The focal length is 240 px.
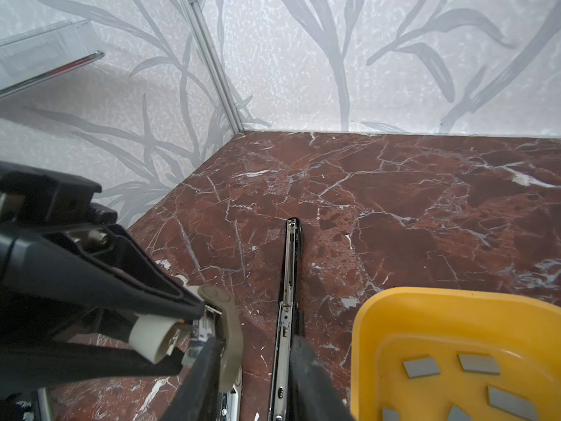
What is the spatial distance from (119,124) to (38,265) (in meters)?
0.625

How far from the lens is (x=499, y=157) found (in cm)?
40.9

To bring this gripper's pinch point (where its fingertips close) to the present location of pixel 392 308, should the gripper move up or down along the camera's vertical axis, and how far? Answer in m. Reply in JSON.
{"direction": "down", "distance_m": 0.039}

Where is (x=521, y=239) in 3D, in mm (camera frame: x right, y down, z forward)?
(278, 31, 313)

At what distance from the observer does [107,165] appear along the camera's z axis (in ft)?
1.848

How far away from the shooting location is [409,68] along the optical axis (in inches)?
19.09

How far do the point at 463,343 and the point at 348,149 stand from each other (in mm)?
380

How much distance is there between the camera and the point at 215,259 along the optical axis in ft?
1.356

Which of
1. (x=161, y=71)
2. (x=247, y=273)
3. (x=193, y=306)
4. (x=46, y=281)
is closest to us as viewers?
(x=46, y=281)

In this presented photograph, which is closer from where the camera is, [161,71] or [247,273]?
[247,273]

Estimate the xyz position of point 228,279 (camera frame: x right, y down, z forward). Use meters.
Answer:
(-0.086, 0.105, 0.376)

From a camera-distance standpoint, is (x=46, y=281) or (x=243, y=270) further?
(x=243, y=270)

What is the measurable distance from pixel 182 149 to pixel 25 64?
38.3 centimetres

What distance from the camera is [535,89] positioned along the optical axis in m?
0.419

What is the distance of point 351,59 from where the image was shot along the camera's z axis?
1.728 feet

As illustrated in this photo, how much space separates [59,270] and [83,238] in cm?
3.1

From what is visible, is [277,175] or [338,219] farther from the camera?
[277,175]

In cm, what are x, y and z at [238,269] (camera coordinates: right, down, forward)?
(-7.1, 9.2, 38.5)

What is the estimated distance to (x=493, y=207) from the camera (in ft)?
1.152

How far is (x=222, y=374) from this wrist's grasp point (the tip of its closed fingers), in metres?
0.029

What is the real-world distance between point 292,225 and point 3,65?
0.533 meters

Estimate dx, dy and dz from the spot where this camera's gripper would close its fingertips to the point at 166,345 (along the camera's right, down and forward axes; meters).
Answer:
(-0.043, 0.010, 0.016)

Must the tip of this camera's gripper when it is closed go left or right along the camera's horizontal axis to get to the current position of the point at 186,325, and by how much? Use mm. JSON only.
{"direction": "left", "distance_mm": 36}

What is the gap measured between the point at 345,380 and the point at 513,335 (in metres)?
0.149

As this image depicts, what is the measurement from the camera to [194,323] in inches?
4.75

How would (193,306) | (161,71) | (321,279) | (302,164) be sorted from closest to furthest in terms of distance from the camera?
(193,306) < (321,279) < (302,164) < (161,71)

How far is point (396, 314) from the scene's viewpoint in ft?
0.820
